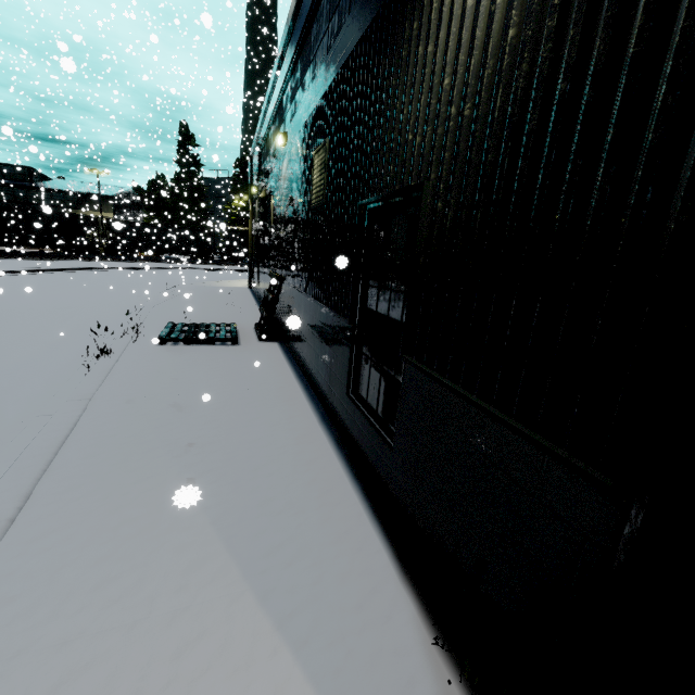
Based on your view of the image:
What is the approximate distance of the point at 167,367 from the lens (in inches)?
289

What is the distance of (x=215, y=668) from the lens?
7.25 ft

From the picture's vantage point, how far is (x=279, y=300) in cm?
1084

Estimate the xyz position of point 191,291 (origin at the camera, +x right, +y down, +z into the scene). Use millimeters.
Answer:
(-8422, -3023, 18781)

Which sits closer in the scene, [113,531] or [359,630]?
[359,630]

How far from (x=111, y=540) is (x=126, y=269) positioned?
32826mm

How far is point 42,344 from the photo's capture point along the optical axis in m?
8.97

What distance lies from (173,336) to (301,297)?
3.82 metres

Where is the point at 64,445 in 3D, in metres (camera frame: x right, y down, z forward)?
(-3.55, 1.23, 4.36)

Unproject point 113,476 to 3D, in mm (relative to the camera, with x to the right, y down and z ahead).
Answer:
(-2616, 1439, 3885)

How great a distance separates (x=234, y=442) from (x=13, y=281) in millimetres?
21908

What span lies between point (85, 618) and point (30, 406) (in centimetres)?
492

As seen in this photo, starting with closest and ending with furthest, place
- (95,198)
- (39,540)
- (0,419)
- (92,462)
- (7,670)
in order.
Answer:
1. (7,670)
2. (39,540)
3. (92,462)
4. (0,419)
5. (95,198)

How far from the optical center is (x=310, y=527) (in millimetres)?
3402

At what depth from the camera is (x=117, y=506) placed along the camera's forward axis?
3453mm

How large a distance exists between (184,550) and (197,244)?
50286 millimetres

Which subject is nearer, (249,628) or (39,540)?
(249,628)

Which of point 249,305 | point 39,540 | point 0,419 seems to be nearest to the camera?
point 39,540

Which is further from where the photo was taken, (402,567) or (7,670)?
(402,567)

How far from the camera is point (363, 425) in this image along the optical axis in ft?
14.1

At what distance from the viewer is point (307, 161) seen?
23.1 ft

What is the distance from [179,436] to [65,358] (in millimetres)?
5484

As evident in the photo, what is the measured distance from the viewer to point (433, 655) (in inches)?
94.0
